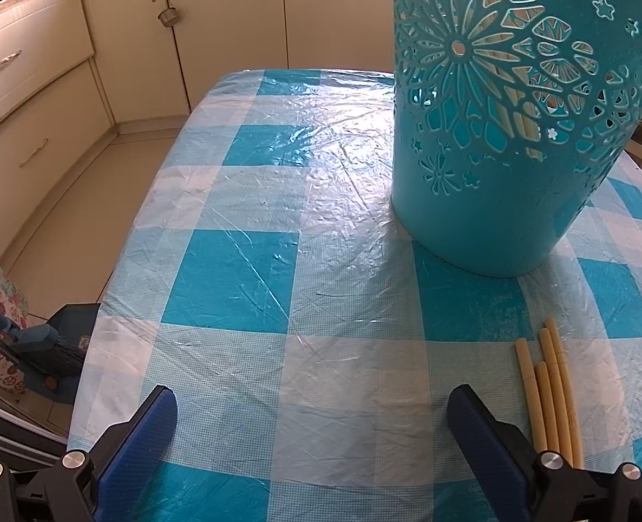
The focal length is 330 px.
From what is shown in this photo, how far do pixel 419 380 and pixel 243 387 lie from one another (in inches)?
2.61

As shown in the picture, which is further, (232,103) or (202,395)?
(232,103)

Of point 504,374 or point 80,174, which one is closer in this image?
point 504,374

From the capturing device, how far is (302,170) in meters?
0.20

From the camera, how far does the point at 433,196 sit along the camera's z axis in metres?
0.14

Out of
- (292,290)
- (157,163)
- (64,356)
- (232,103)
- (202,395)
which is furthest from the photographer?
(157,163)

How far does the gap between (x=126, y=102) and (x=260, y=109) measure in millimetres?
1146

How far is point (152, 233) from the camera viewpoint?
0.17m

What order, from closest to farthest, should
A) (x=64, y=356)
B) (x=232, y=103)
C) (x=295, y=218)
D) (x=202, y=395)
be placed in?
(x=202, y=395) → (x=295, y=218) → (x=232, y=103) → (x=64, y=356)

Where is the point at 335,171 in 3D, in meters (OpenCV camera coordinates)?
(0.009, -0.054, 0.198)

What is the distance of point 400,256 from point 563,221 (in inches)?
3.19

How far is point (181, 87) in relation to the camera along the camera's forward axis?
984 mm

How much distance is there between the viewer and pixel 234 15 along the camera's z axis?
77.2 centimetres

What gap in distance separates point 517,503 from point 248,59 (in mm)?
1121

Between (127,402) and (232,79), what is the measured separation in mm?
310

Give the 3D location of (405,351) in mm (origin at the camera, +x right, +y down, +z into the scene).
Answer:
(33, 35, 125)

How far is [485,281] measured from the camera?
148 millimetres

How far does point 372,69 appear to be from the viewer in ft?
2.85

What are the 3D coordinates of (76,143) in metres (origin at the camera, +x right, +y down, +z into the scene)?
(-0.880, -0.460, 0.924)

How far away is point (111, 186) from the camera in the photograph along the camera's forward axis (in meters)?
0.94

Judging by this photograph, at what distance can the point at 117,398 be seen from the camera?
107 millimetres

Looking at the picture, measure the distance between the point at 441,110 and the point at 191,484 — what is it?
0.16m

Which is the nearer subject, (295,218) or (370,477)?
(370,477)
